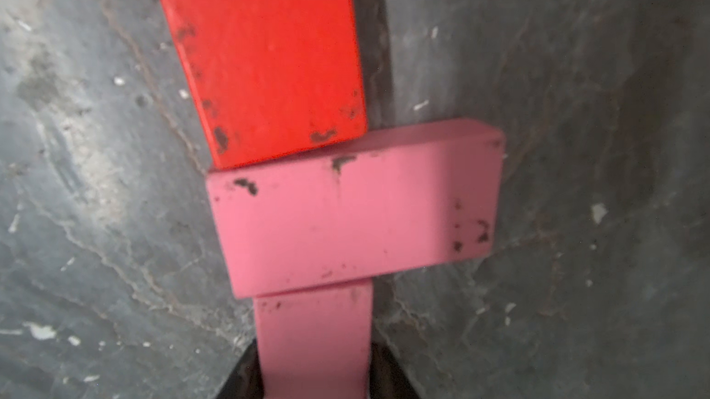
How far apart sideways are the gripper tips and the pink block, and in what direction? Measure in mm. No need to be exact. left 2 mm
